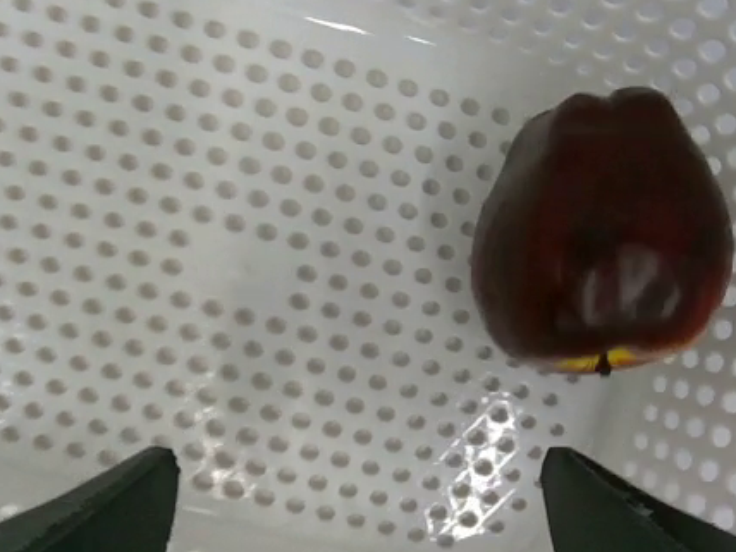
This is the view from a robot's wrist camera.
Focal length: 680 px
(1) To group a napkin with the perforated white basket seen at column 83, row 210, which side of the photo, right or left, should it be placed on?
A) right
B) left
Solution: B) left
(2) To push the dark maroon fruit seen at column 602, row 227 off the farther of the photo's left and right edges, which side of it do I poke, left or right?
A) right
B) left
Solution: A) right
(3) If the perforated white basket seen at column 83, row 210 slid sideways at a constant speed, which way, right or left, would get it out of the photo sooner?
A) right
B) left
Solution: B) left
